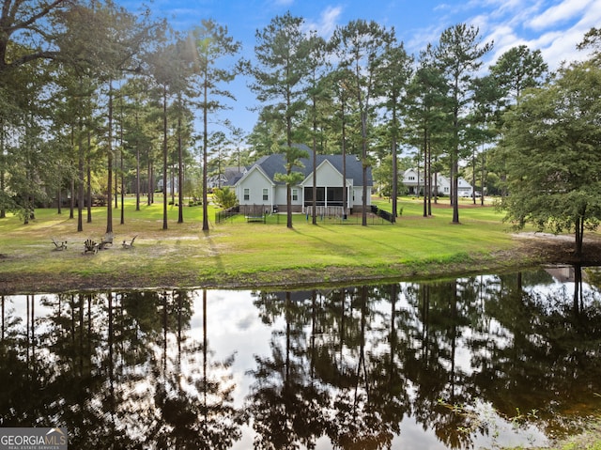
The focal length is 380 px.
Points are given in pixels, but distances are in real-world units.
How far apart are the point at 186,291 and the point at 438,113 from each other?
1087 inches

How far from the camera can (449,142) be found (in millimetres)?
31797

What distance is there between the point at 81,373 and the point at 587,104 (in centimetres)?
2339

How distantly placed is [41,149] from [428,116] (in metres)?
28.9

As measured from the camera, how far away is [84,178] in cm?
2912

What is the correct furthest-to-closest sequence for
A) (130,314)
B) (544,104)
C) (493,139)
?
1. (493,139)
2. (544,104)
3. (130,314)

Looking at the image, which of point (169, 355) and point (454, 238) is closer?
point (169, 355)

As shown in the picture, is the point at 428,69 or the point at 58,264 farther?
the point at 428,69

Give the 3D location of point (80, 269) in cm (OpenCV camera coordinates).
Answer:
(-904, 181, 1548)

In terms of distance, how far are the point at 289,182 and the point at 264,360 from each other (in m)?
20.7

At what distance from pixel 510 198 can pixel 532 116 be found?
4441 millimetres

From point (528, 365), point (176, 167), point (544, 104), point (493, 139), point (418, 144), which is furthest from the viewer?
point (176, 167)

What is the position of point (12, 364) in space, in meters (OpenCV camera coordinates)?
(-6.23, 3.01, 8.17)

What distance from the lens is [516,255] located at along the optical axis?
2038 centimetres

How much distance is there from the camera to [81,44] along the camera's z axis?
1397 cm

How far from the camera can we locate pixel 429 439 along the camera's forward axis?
582 centimetres

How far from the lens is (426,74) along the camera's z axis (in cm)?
3106

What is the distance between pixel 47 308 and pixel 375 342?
33.0ft

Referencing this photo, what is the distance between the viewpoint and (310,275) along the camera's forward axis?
52.1 feet

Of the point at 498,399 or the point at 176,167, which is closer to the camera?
the point at 498,399

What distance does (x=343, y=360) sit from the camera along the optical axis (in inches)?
337

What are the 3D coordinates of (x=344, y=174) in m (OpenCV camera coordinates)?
(4.18, -4.86, 36.12)

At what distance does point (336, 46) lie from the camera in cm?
2872
